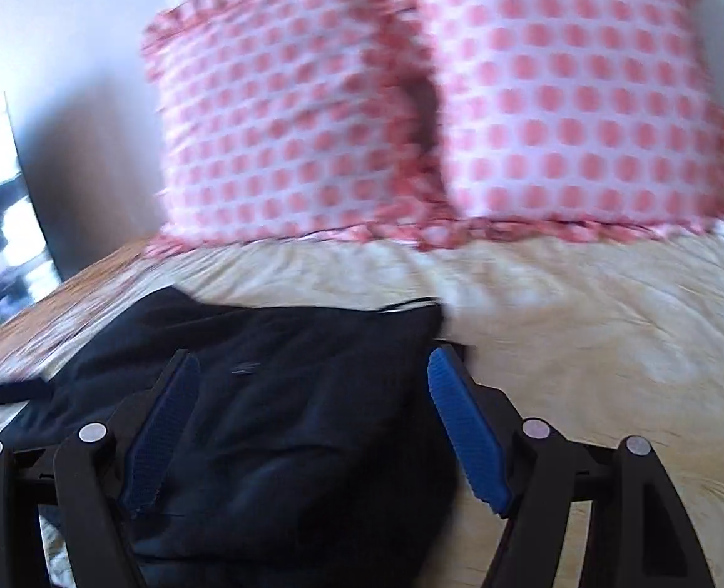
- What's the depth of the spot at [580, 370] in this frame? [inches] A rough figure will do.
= 8
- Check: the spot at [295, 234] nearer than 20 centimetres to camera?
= no
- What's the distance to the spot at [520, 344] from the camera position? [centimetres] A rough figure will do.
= 25
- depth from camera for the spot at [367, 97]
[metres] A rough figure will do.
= 0.43
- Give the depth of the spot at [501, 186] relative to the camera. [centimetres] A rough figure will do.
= 38
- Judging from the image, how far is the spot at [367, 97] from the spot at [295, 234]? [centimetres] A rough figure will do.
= 20
